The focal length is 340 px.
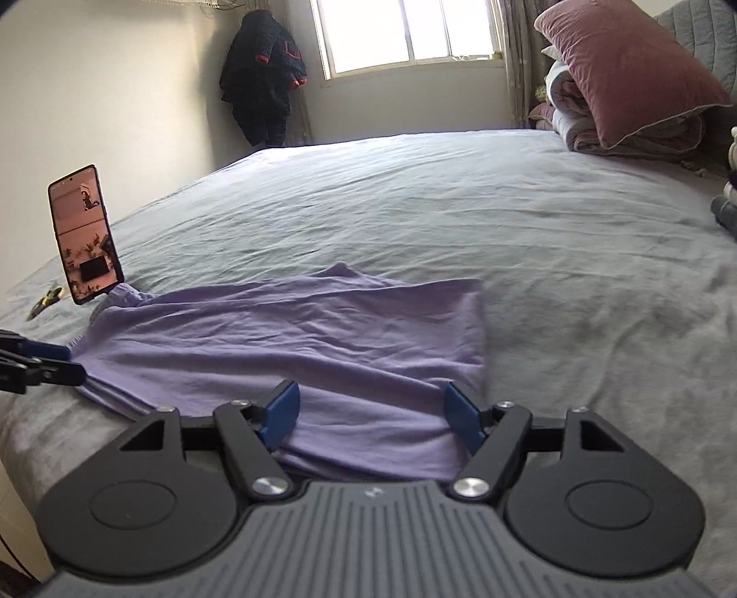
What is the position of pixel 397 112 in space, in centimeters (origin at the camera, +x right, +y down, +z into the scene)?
(20.3, -148.9, 233.6)

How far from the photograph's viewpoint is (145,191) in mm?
1684

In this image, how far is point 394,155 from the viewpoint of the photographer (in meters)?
0.915

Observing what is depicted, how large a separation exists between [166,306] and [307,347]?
0.173m

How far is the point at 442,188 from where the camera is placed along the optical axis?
1.752 feet

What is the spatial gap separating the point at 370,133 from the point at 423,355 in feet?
8.780

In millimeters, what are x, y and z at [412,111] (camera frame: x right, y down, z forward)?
(316, -1478, 2297)

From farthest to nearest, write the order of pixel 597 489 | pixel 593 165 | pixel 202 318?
pixel 593 165
pixel 202 318
pixel 597 489

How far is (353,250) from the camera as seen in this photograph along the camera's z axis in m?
0.358

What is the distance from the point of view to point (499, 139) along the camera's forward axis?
106.0 cm

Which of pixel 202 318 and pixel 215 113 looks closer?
pixel 202 318

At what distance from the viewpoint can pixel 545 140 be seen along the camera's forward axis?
0.966 metres

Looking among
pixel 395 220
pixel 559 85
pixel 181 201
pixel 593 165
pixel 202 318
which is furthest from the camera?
pixel 181 201

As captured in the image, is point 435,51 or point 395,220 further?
point 435,51

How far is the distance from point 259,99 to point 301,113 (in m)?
0.466

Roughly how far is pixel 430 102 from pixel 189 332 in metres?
2.578

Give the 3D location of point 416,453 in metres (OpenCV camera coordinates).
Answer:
(0.018, 0.058, 0.124)

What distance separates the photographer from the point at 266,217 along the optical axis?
548mm

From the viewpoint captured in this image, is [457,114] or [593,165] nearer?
[593,165]

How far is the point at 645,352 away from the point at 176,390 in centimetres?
30.2

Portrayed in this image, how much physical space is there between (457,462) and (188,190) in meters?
1.390

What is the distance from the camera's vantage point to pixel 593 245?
0.296 m

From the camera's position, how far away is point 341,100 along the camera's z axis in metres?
2.400
